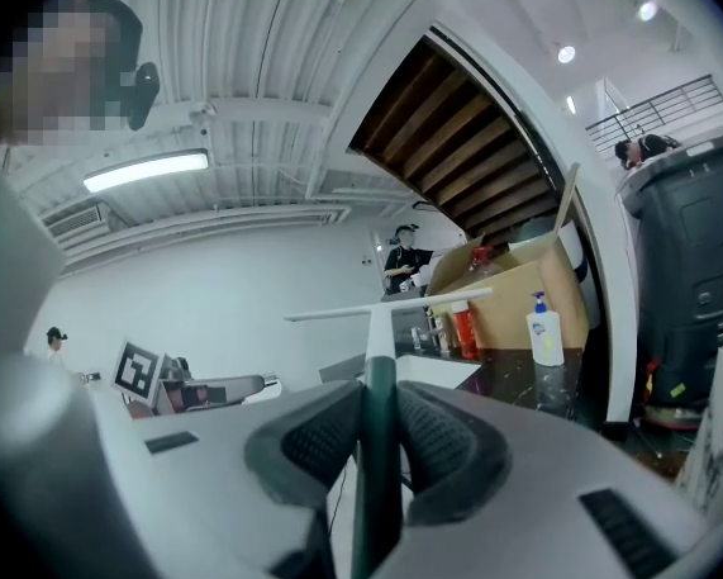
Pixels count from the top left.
Estimate depth: point [545, 361]. Answer in meters. Answer: 0.36 metres
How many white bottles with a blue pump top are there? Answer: One
Does point [217, 349] or point [399, 200] sit farther from the camera? Answer: point [399, 200]
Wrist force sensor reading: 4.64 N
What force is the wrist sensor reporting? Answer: The wrist sensor is reporting a force of 4.64 N.
Estimate how far from the lens point [303, 198] is. Answer in meters. Answer: 2.65 metres
What's the camera depth reading for the squeegee handle located at [376, 433]? Answer in meters. Answer: 0.09 metres
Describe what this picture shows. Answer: A gripper holds a T-shaped tool with a dark green handle in a white-walled room, with bottles and a cardboard box on a dark counter and a few people in the background.
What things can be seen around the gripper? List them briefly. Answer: Cardboard box, pump bottle, red bottle, large dark bin, wooden stairs, people
